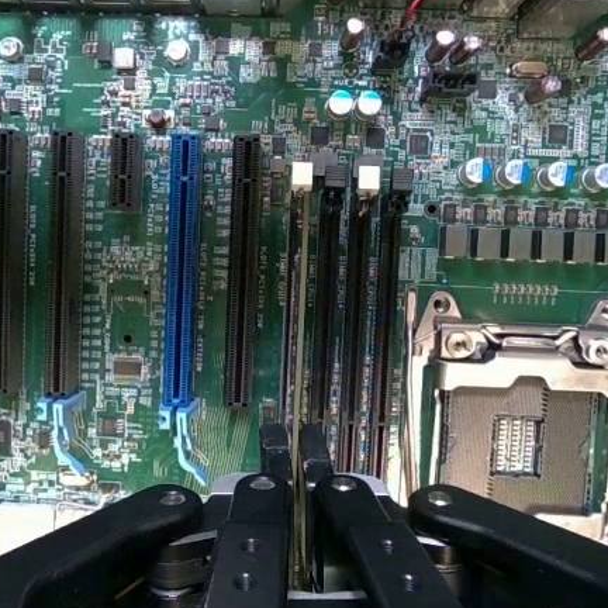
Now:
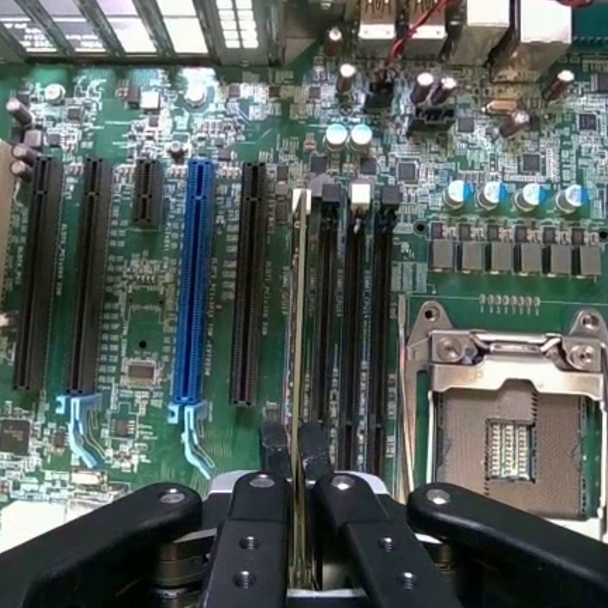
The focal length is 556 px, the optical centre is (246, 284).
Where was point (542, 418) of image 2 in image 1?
[552, 414]
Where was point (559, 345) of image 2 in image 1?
[575, 339]
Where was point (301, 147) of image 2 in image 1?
[300, 115]
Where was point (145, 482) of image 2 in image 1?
[138, 481]
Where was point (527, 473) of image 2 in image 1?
[532, 468]
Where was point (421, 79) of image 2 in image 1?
[440, 37]
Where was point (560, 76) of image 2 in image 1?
[601, 34]
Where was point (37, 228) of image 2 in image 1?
[2, 214]
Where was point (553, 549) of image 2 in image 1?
on the gripper
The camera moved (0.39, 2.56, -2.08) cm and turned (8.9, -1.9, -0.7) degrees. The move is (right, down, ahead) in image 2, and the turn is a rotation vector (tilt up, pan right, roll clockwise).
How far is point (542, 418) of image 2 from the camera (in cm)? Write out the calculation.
In image 1: (552, 414)
Lens distortion: small
Corrected for the turn = (552, 414) rotated by (-8.9, 1.9, 0.7) degrees = (591, 517)
Disparity in y = 517 - 418 = 99 px
Pixels from centre = 517 - 284 = 233 px
Depth = (focal length · move down - pixels from centre · move ahead) / disparity = (556 · 2.56 - 233 · (-2.08)) / 99 = (1423.36 - (-484.64)) / 99 = 1908 / 99 = 19.3 cm
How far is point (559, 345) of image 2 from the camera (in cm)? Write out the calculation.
In image 1: (575, 339)
Lens distortion: small
Corrected for the turn = (575, 339) rotated by (-8.9, 1.9, 0.7) degrees = (609, 435)
Disparity in y = 435 - 345 = 90 px
Pixels from centre = 435 - 284 = 151 px
Depth = (focal length · move down - pixels from centre · move ahead) / disparity = (556 · 2.56 - 151 · (-2.08)) / 90 = (1423.36 - (-314.08)) / 90 = 1737.44 / 90 = 19.3 cm
